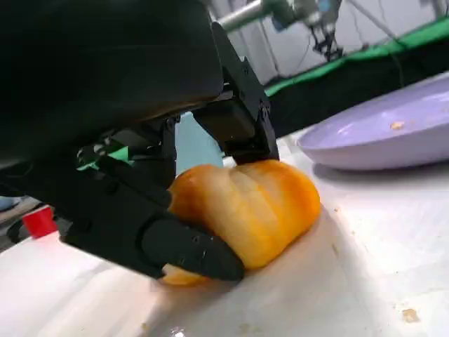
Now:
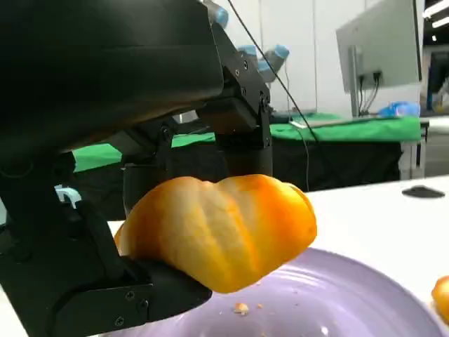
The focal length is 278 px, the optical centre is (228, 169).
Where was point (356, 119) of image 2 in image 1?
[448, 14]
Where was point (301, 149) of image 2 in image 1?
[389, 64]
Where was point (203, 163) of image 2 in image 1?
[292, 106]
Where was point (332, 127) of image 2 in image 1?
[421, 30]
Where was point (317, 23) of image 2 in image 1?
out of view
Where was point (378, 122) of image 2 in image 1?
out of view
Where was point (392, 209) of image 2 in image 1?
out of view
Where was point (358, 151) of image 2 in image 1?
out of view
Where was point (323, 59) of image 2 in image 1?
out of view
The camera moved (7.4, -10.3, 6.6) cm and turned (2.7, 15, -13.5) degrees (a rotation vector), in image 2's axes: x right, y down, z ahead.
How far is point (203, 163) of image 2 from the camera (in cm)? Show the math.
In image 1: (292, 106)
Lens distortion: small
Corrected for the turn = (292, 106) rotated by (-2.7, -15, 13.5) degrees = (229, 129)
Parallax in y = 129 - 163 = -34 px
Pixels from centre = 129 - 169 = -40 px
Depth = (focal length × move down - pixels from centre × move ahead) / parallax = (278 × (-10.3) - (-40) × 6.6) / (-34) = (-2863.4 - (-264)) / (-34) = -2599.4 / (-34) = 76.5 cm
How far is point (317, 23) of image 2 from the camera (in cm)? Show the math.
In image 1: out of view, so can't triangulate
Estimated depth ≈ 182.0 cm
